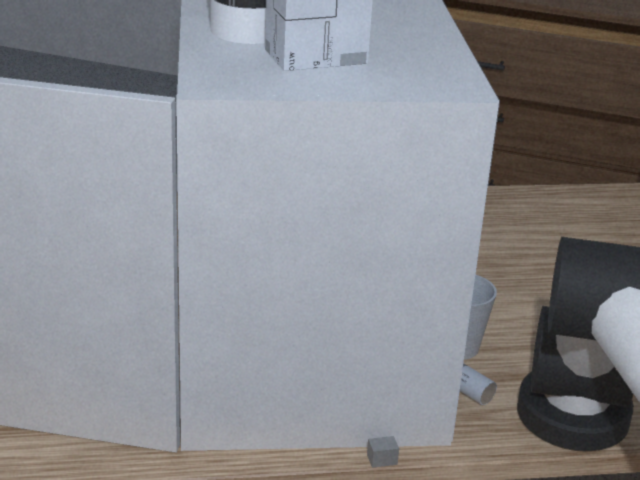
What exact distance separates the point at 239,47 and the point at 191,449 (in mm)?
467

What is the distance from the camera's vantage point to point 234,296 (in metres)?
1.24

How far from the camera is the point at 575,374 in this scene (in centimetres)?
134.1

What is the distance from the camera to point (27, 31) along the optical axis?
4.33m

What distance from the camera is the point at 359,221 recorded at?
121.0 cm

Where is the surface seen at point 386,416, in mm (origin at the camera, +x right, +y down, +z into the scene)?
(78, 206, 1344)

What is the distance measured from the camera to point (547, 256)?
5.833 ft

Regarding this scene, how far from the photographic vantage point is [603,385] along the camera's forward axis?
134.0 cm

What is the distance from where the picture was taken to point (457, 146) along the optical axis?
3.858 ft

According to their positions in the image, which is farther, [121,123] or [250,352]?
[250,352]

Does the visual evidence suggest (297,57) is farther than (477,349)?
No

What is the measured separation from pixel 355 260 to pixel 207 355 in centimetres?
20.0

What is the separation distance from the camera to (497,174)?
264.2cm

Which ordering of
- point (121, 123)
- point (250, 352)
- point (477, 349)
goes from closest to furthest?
point (121, 123) → point (250, 352) → point (477, 349)

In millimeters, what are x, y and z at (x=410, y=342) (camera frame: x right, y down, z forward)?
(102, 115, 1294)

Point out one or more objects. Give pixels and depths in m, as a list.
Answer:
- block (382,451): 1.323 m

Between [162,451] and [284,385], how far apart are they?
167 mm

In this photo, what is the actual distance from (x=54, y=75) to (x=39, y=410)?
3.01 m
